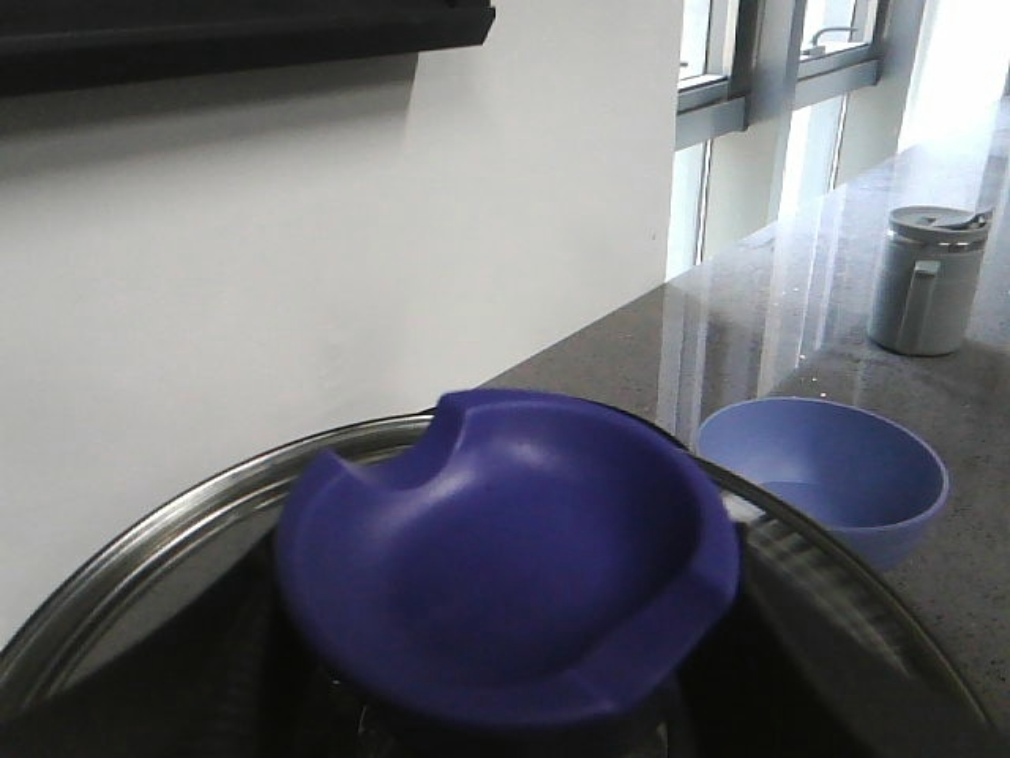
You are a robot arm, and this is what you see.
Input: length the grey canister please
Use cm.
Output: Best guess, 14.4cm.
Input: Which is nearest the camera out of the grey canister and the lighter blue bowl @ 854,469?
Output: Going with the lighter blue bowl.
